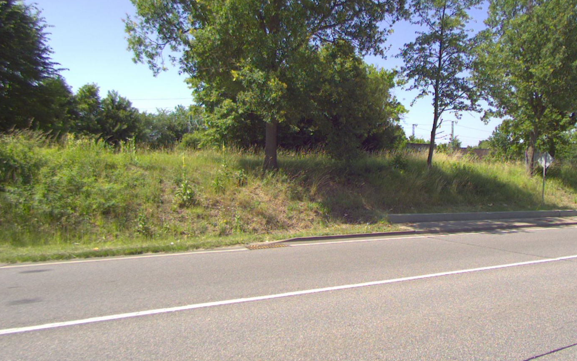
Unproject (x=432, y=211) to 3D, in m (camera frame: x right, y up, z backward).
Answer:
(5.32, -1.08, -14.87)

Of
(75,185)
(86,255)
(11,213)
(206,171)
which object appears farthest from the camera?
(206,171)

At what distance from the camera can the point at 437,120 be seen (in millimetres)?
18575

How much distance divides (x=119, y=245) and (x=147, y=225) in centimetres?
297

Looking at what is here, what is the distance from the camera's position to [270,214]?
1414 cm

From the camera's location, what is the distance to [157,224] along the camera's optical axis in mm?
11944

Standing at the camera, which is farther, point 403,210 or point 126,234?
point 403,210

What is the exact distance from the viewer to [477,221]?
47.0 ft

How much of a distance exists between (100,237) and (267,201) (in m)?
5.51

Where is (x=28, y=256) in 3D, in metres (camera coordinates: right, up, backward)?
(-4.81, -1.37, -8.01)

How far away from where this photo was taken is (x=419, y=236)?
37.9 ft

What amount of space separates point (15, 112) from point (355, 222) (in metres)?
17.1

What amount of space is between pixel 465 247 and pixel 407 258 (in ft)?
7.98

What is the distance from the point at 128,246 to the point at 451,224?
10.0m

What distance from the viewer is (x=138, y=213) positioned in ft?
39.0

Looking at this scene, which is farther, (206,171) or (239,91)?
(206,171)

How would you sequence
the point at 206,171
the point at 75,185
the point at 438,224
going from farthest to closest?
the point at 206,171 > the point at 438,224 > the point at 75,185

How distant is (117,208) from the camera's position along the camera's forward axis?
12190 mm

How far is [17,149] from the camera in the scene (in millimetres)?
12867

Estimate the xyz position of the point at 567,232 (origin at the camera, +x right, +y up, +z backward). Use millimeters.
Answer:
(9128, -1638, -12961)

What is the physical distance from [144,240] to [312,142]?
750 inches

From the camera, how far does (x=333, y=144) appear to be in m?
16.7

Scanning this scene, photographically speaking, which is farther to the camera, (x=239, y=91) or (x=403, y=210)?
(x=403, y=210)
